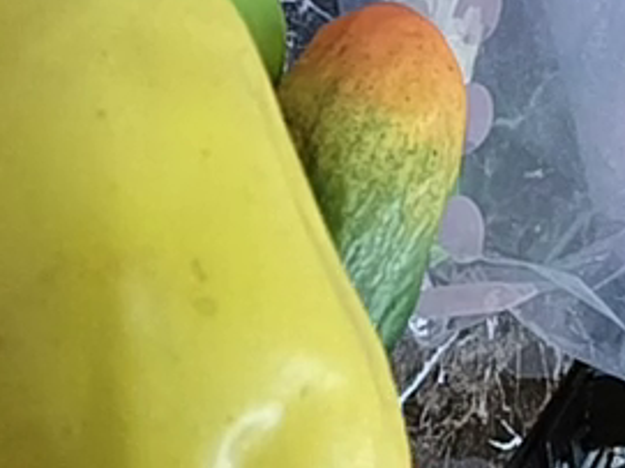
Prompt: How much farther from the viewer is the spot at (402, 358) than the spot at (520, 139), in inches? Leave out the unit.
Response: 7.1

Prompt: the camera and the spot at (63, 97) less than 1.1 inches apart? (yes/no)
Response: no

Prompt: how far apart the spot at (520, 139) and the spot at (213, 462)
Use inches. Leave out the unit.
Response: 8.1

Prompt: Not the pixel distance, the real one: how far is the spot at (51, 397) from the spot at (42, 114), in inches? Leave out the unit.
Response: 1.0

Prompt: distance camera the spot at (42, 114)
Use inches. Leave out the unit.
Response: 2.8

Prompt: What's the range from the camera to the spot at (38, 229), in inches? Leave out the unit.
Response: 2.7

